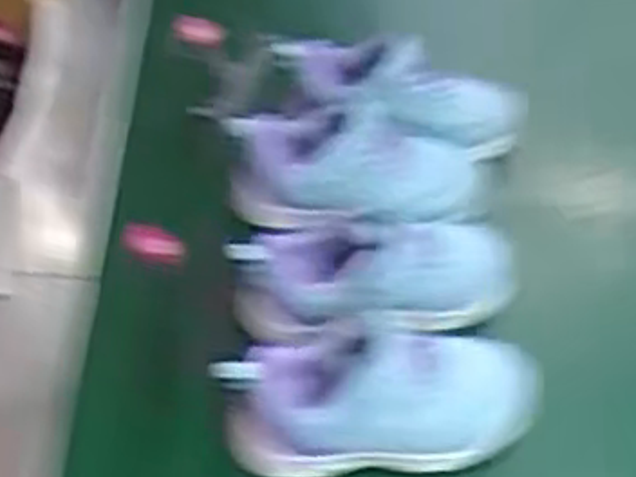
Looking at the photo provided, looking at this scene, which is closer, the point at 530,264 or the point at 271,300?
the point at 271,300

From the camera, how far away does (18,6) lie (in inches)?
29.32

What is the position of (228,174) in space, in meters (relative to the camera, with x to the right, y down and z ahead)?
(-0.057, -0.041, 0.768)

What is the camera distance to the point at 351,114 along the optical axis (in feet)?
2.48

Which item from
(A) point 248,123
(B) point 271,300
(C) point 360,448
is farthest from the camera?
(A) point 248,123

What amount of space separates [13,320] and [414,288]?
0.23 m

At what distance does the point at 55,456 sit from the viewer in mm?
713

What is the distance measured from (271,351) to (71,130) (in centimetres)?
23.3

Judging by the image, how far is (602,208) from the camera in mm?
797

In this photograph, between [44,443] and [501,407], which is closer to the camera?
[501,407]

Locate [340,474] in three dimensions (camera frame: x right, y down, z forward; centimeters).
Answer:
(1.2, 12.5, 62.8)

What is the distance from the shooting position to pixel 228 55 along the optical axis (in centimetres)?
77.3

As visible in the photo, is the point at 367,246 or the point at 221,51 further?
the point at 221,51

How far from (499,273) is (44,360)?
0.895ft

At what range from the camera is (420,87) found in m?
0.77

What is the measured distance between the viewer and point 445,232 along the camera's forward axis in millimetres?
710

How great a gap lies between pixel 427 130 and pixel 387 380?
0.697ft

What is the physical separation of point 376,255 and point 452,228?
0.07 m

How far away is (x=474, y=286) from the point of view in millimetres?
690

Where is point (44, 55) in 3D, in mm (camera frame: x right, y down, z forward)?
(-167, -112, 741)

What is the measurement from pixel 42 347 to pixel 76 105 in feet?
0.53

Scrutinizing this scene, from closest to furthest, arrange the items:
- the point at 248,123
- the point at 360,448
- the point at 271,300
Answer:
1. the point at 360,448
2. the point at 271,300
3. the point at 248,123

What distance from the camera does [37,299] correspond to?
696mm
